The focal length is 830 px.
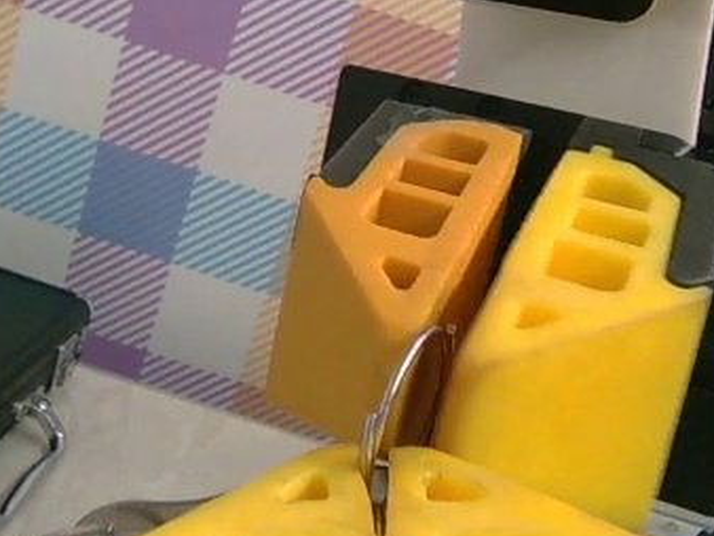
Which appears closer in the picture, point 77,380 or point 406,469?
point 406,469

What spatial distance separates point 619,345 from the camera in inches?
3.75

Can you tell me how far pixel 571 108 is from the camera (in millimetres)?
167

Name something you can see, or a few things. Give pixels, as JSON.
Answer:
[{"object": "keyring", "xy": [402, 391]}]

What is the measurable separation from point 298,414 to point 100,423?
55.2 centimetres

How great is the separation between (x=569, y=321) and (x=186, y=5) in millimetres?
637

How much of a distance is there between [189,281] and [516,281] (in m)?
0.67

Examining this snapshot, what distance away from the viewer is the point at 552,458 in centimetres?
9.5

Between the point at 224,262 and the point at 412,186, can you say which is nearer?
the point at 412,186

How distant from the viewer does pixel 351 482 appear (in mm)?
83

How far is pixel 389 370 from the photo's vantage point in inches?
3.70

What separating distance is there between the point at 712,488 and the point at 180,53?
0.61 metres

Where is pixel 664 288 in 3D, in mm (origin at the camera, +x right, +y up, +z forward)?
(38, -2, 102)

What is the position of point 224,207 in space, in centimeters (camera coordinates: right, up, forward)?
(-11.4, 5.3, 72.2)

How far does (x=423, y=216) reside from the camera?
0.12 metres

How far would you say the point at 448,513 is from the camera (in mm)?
77

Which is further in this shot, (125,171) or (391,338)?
(125,171)

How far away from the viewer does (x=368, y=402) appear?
0.318ft
